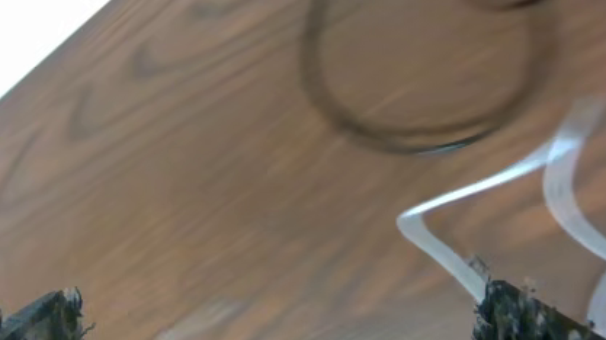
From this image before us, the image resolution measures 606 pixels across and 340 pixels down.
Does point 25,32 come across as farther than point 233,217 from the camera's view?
Yes

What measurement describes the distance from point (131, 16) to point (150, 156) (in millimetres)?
136

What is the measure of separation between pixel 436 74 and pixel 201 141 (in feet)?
0.623

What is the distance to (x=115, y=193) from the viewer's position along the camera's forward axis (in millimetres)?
417

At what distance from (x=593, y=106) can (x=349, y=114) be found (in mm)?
148

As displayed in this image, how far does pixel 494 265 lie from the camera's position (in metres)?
0.304

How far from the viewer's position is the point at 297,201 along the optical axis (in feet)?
1.159

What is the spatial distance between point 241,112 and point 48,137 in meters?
0.221

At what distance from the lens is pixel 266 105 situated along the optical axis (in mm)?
369

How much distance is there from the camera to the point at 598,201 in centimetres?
28.7

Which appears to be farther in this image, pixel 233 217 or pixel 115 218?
pixel 115 218

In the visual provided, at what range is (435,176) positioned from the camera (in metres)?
0.320

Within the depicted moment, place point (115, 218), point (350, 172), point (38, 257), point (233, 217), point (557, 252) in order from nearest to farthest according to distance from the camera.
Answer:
point (557, 252)
point (350, 172)
point (233, 217)
point (115, 218)
point (38, 257)

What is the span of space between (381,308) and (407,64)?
0.168 m

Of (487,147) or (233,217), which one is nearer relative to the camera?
(487,147)

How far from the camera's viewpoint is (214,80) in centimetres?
38.8

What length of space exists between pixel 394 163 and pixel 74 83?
320 mm

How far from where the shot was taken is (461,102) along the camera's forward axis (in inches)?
12.54

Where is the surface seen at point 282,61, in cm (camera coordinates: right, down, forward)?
(-1.7, -8.5, 36.7)

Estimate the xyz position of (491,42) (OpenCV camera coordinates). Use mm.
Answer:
(121, -82, 314)

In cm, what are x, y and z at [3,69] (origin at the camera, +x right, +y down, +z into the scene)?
(-30.5, -10.3, 45.2)

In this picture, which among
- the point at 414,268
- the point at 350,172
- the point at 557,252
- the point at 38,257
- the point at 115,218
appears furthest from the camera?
the point at 38,257

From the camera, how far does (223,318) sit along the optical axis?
0.368 metres
